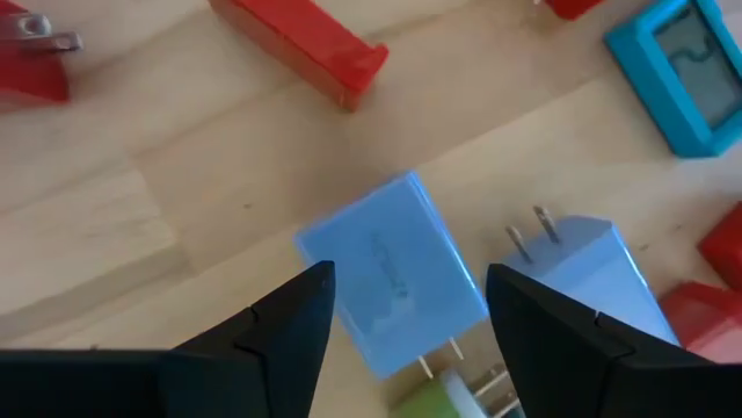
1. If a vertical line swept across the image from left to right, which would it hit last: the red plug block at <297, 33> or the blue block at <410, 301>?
the blue block
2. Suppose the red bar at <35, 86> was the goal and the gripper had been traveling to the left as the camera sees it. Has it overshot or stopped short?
stopped short
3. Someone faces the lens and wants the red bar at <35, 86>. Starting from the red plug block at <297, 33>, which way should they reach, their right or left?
right
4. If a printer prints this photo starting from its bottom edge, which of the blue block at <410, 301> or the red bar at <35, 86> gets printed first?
the blue block
